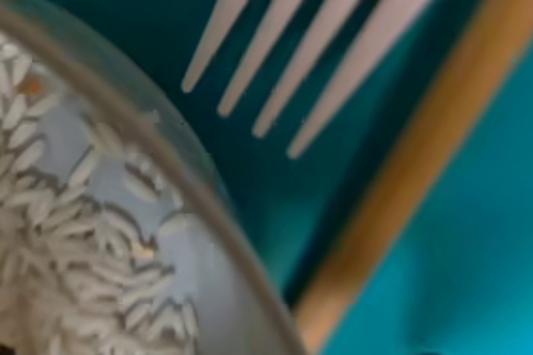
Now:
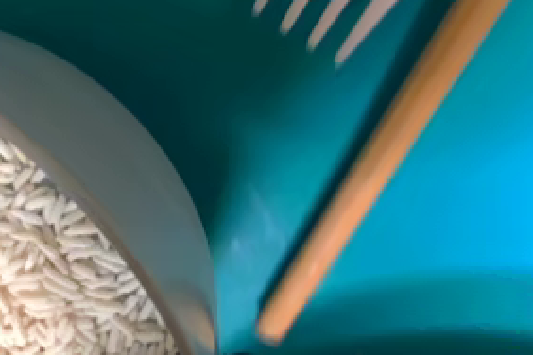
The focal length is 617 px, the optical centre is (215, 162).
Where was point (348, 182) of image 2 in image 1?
[309, 300]
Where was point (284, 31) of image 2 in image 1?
[222, 117]
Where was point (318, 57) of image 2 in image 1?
[267, 146]
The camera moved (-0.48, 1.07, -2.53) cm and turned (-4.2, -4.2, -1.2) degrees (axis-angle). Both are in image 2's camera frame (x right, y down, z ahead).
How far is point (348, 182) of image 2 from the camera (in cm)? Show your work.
Match in image 1: (309, 300)
Lens distortion: small
Without the rotation = (309, 300) rotated by (4.2, 4.2, 1.2) degrees = (352, 257)
Parallax in y = 257 - 182 = 75 px
Pixels from centre = 257 - 162 = 95 px
Depth = (focal length * move down - pixels from centre * move ahead) / parallax = (617 * 1.07 - 95 * (-2.53)) / 75 = (660.19 - (-240.35)) / 75 = 900.54 / 75 = 12.0 cm
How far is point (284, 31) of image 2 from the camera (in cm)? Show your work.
Match in image 1: (222, 117)
Lens distortion: small
Without the rotation = (222, 117) rotated by (4.2, 4.2, 1.2) degrees = (269, 72)
Parallax in y = 72 - 31 = 41 px
Pixels from centre = 72 - 162 = -90 px
Depth = (focal length * move down - pixels from centre * move ahead) / parallax = (617 * 1.07 - (-90) * (-2.53)) / 41 = (660.19 - 227.7) / 41 = 432.49 / 41 = 10.5 cm
